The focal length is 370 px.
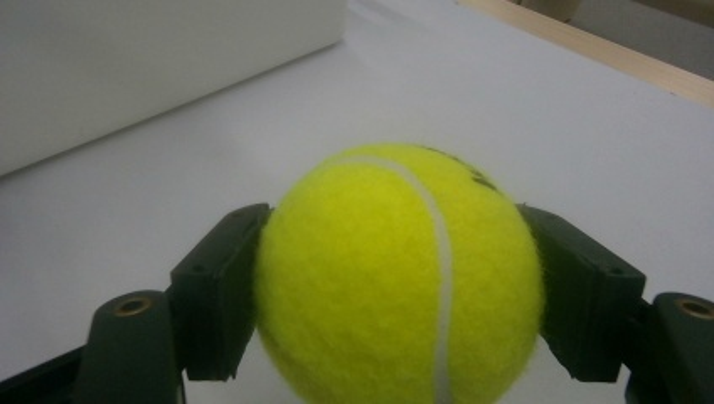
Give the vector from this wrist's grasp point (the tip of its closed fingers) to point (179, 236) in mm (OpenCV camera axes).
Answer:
(-95, 10, 65)

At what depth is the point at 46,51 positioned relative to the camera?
0.17 m

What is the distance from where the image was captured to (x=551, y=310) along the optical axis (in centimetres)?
7.7

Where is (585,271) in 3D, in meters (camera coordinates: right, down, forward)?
(0.043, 0.013, 0.069)

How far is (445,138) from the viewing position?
22.9cm

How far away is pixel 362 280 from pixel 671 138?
27.5 centimetres

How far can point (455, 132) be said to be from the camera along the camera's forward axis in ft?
0.77

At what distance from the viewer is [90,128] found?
20.4cm

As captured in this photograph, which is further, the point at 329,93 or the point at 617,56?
the point at 617,56

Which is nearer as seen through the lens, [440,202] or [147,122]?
[440,202]

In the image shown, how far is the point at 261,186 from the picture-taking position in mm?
200

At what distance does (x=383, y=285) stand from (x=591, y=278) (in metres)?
0.04

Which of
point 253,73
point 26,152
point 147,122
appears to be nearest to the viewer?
point 26,152

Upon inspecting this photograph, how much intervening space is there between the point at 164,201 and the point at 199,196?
1.8cm

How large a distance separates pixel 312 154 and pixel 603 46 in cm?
33.2

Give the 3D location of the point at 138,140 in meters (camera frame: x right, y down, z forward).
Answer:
(-0.130, -0.036, 0.217)

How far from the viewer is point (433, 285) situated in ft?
0.20

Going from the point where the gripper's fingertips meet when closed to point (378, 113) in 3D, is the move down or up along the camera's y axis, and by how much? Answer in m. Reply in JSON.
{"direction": "up", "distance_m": 0.065}

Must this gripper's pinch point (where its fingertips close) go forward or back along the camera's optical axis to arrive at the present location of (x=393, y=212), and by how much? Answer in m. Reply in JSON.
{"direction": "back", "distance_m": 0.048}

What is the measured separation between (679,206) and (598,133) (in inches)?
2.49

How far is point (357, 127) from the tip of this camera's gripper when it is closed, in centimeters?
13.3

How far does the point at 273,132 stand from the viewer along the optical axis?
0.745 feet

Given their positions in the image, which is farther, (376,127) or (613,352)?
(376,127)

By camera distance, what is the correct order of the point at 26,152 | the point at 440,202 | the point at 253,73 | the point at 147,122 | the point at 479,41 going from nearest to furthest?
the point at 440,202 → the point at 26,152 → the point at 147,122 → the point at 253,73 → the point at 479,41

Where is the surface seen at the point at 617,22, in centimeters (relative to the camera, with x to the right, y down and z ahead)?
(120.9, -83.1, 168.5)

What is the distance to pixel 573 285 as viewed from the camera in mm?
72

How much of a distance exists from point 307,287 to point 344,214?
0.57 inches
